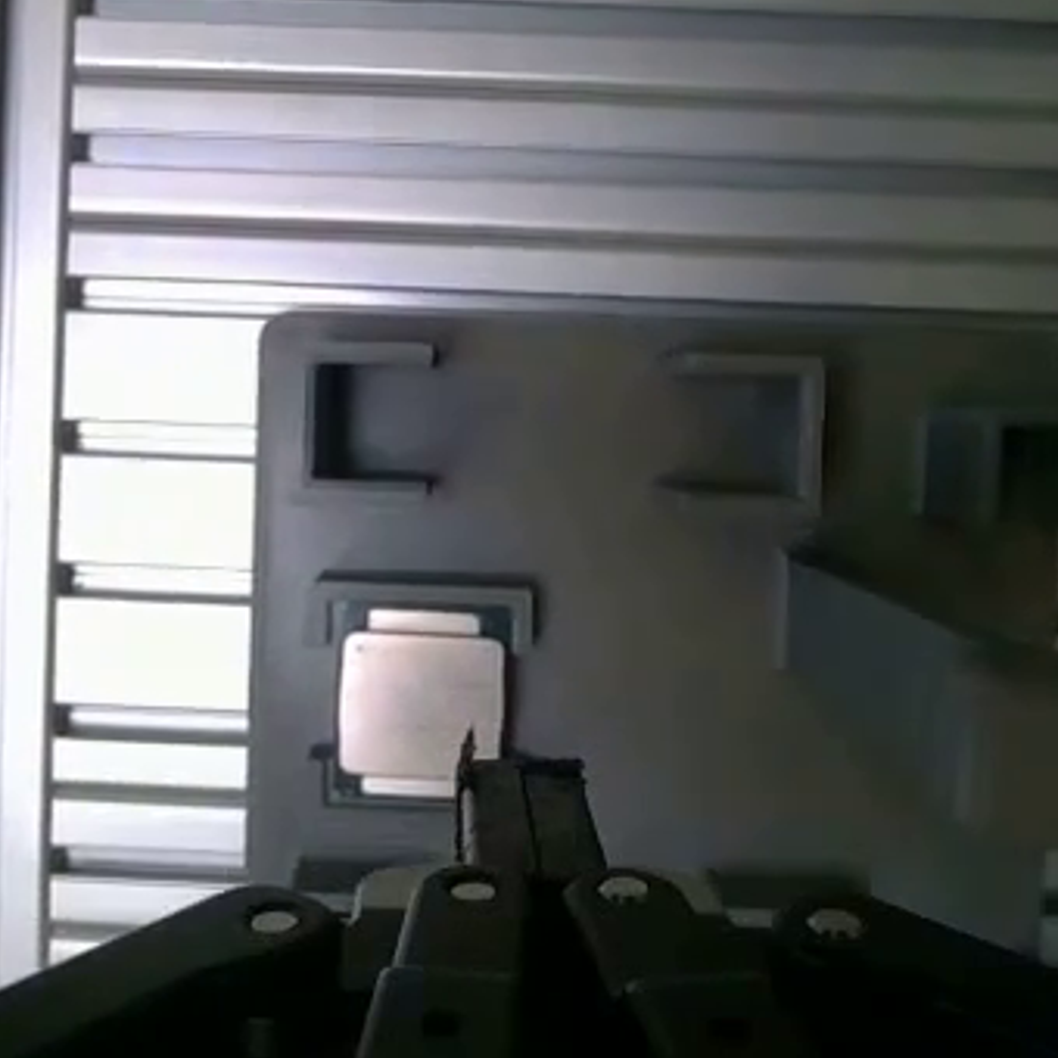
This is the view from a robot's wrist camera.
- Any idea how wide the cpu is, in mm? Number only.
= 43
- Distance of the cpu from the lens, in mm? Number only.
= 318
- Measure the cpu near x=424, y=707 to the grey tray near x=673, y=452, straight line. I need it in mm. Number only.
= 94
